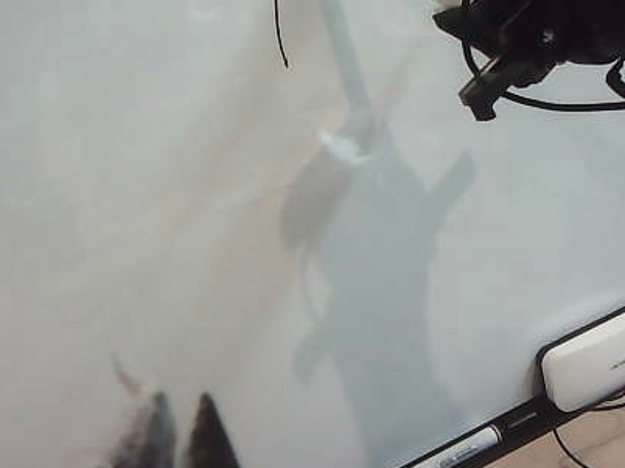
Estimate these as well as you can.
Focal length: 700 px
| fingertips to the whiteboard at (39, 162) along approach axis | 34.6 cm. |
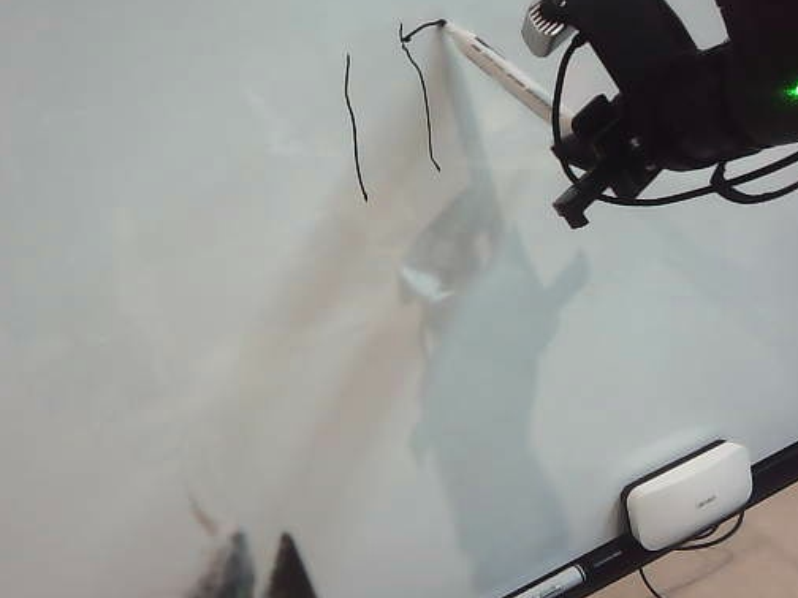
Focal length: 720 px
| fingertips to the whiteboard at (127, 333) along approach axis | 34.1 cm. |
